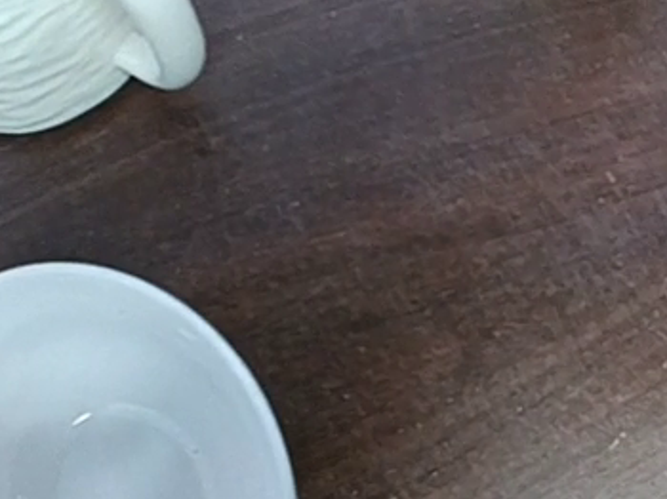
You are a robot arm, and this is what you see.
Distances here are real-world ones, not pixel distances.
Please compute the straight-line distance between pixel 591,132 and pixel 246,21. 140mm
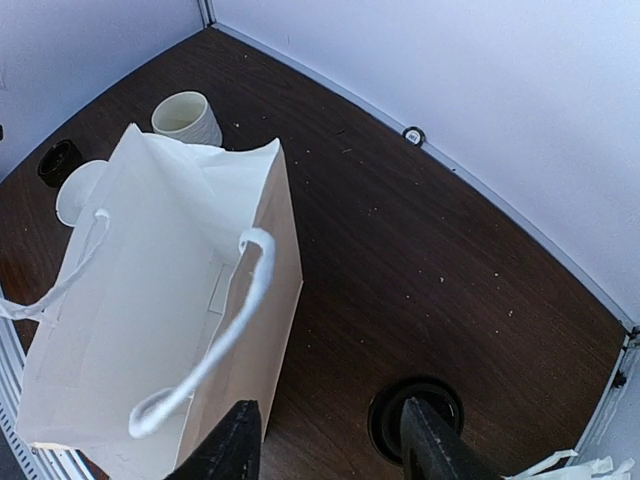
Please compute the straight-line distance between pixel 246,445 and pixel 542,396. 459mm
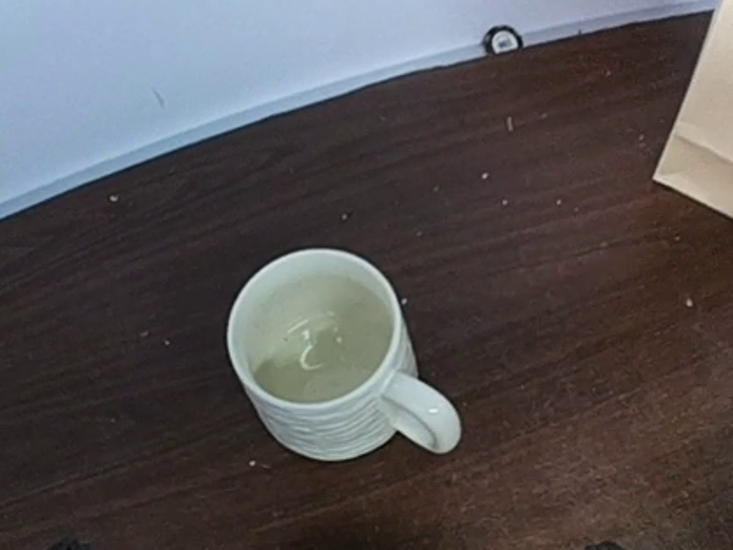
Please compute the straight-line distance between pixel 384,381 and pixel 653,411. 181mm
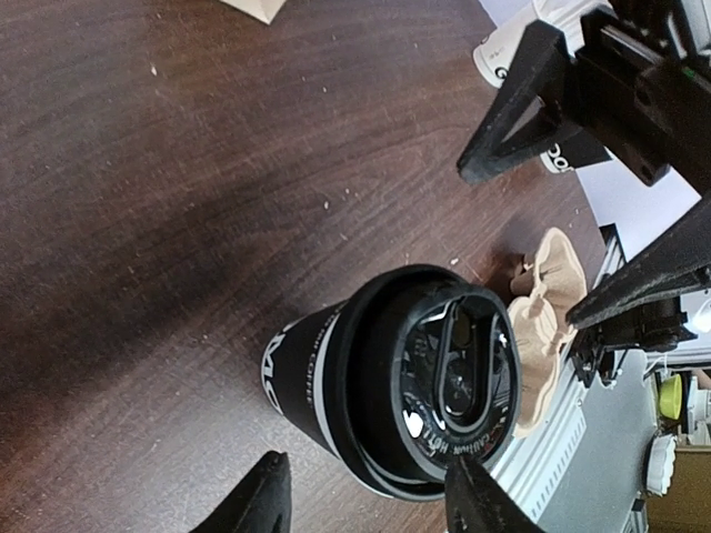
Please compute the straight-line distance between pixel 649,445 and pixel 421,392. 842mm
